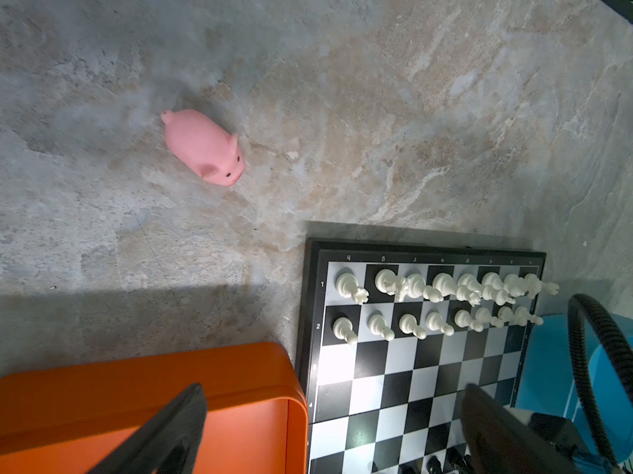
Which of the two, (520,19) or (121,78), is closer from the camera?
(121,78)

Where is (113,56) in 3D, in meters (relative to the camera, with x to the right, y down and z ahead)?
(-0.114, -0.095, 0.161)

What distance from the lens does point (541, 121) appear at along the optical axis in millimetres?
278

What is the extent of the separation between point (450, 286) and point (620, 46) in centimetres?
36.2

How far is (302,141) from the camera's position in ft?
0.657

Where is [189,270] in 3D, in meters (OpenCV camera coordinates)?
(-0.086, 0.022, 0.188)

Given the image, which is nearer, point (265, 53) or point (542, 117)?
point (265, 53)

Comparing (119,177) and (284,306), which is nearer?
(119,177)

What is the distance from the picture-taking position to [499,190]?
0.272 metres

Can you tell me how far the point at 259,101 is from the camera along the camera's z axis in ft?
0.615

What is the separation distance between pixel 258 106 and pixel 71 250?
0.140m

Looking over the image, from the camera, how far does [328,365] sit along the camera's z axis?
21.5 centimetres

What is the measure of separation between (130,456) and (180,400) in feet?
0.065

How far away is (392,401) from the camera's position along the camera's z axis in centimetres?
24.2

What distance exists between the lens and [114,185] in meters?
0.169

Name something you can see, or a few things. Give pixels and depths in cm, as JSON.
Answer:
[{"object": "orange tray", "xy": [122, 369], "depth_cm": 17.3}, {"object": "blue tray", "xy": [550, 369], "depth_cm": 29.6}, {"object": "pink pig toy", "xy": [204, 147], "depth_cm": 15.8}]

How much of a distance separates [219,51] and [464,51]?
206 mm

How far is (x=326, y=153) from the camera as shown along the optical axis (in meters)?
0.207
